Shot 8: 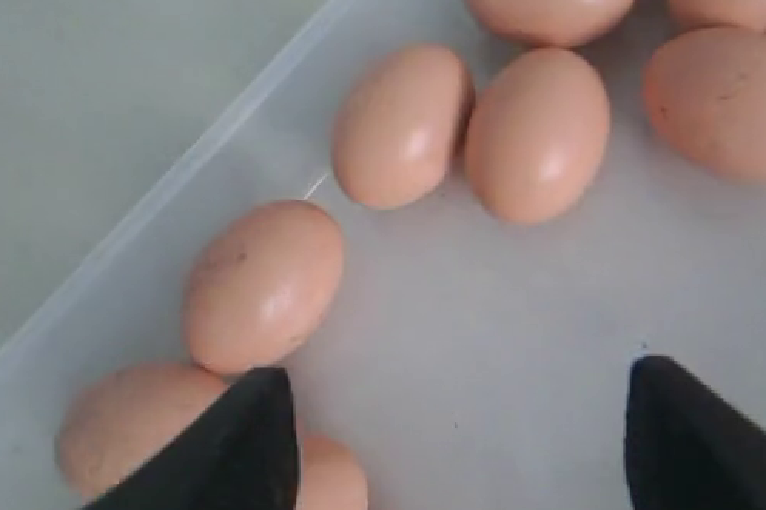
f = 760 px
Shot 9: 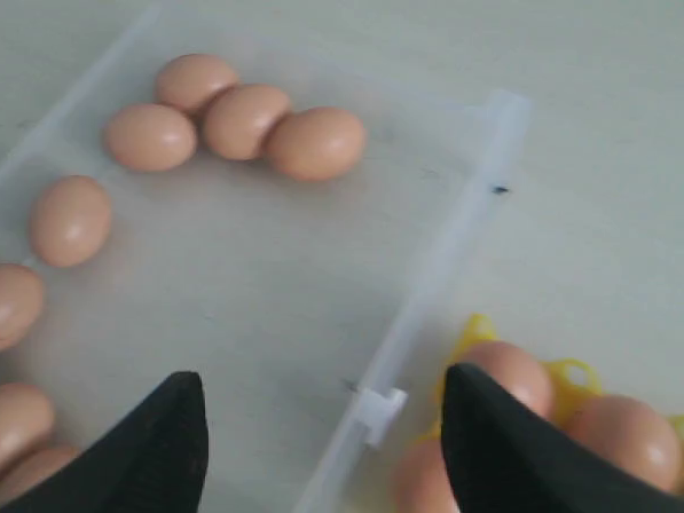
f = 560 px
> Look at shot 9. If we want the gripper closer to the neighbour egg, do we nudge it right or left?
Left
